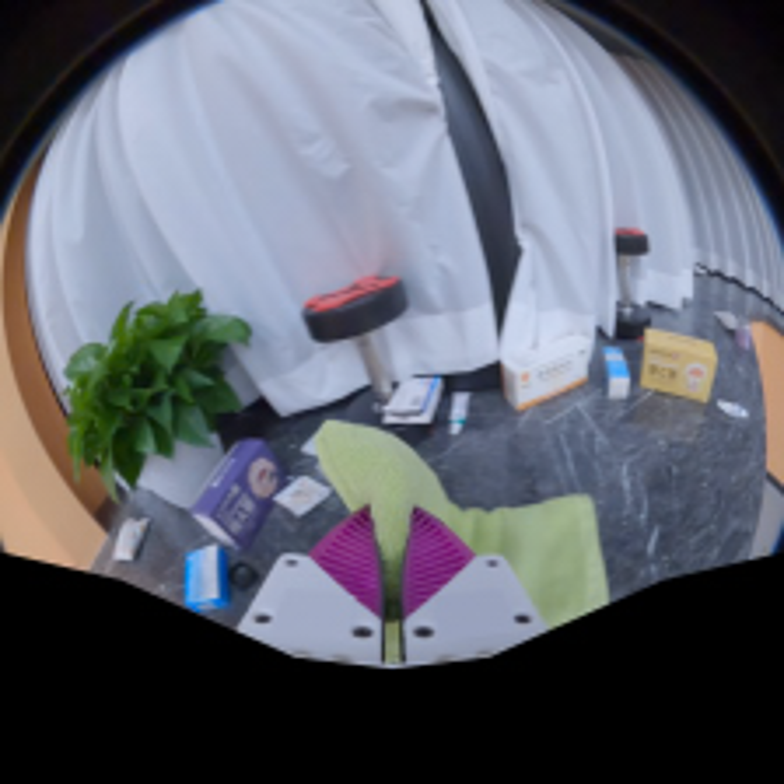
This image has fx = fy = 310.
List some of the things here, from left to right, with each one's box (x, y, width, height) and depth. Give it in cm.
1. blue and white box: [186, 546, 45, 66]; 29.9 cm
2. purple box: [189, 438, 95, 112]; 39.5 cm
3. black round cap: [228, 564, 31, 24]; 33.7 cm
4. white packet: [273, 476, 59, 42]; 46.9 cm
5. black and red dumbbell: [304, 276, 106, 130]; 38.8 cm
6. white tube: [448, 392, 21, 42]; 57.0 cm
7. white and orange box: [500, 336, 95, 74]; 48.0 cm
8. blue and white box: [606, 346, 24, 53]; 43.0 cm
9. black and red dumbbell: [616, 228, 35, 112]; 56.5 cm

